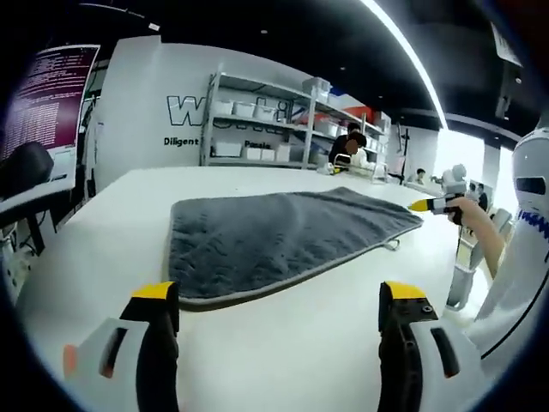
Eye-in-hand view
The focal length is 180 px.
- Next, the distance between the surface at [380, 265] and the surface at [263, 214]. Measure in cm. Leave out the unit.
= 24.9
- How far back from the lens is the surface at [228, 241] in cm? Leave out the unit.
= 25.4
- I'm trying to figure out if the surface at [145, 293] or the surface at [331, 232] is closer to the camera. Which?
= surface at [145, 293]
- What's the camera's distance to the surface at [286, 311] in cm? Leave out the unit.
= 15.6
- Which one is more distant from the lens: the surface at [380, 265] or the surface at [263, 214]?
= surface at [263, 214]
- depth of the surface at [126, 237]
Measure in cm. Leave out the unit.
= 21.8
